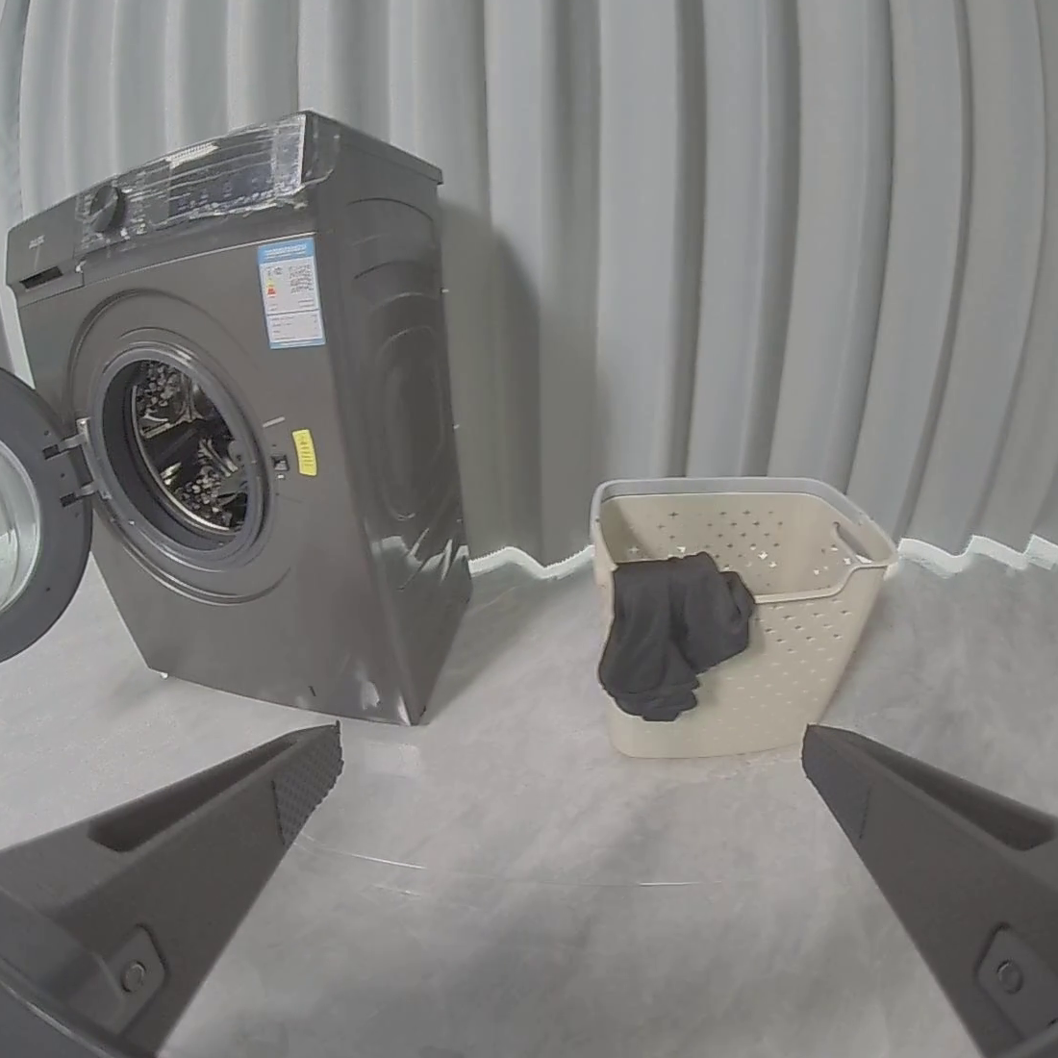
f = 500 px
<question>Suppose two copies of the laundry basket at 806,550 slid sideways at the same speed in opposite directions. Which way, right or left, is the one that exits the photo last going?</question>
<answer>Left</answer>
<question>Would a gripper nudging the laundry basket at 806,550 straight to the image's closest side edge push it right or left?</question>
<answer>Right</answer>
